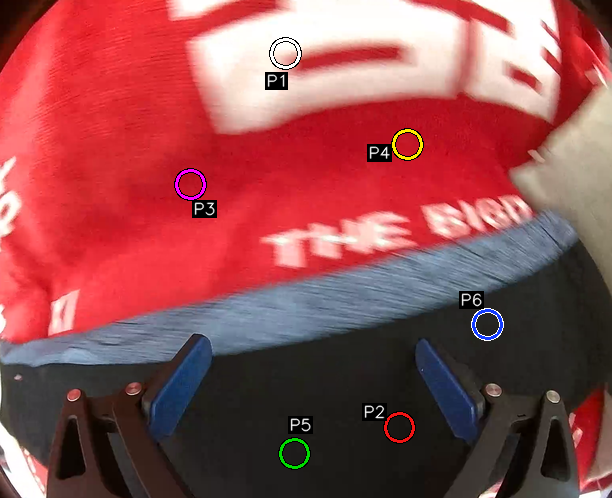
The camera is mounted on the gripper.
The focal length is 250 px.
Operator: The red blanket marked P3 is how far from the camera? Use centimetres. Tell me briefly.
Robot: I'd say 16 centimeters.
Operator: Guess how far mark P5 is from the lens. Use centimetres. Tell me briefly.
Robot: It's roughly 9 centimeters from the lens.
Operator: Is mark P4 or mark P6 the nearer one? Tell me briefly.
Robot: Mark P6 is nearer.
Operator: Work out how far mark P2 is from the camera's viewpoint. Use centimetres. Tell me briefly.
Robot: 9 centimeters or so.
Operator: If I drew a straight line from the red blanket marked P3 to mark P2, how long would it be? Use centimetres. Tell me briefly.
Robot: It comes to 20 centimeters.
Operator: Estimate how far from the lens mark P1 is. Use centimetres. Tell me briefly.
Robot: Looks like 10 centimeters.
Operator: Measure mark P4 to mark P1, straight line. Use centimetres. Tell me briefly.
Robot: Roughly 11 centimeters in a straight line.
